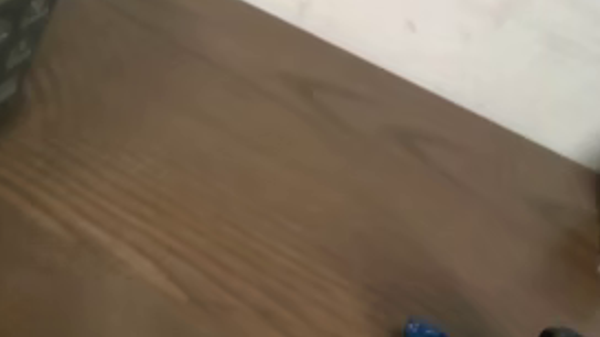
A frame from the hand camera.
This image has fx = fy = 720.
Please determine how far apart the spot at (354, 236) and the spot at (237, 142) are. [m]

0.092 m

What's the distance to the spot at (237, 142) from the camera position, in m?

0.453 m

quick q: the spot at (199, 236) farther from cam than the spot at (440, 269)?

nope

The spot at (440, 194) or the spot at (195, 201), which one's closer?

the spot at (195, 201)

